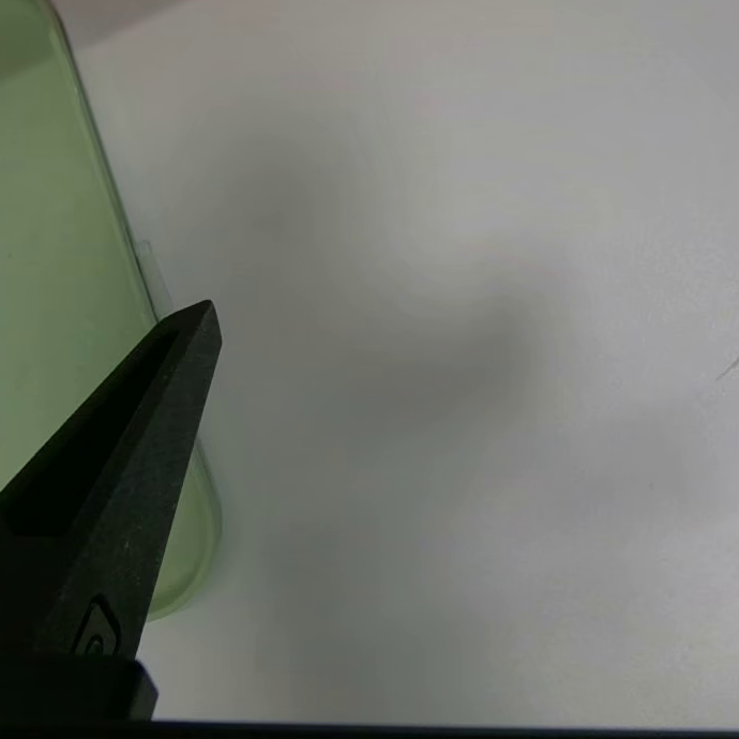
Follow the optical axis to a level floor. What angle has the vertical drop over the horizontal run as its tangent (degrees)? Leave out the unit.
77
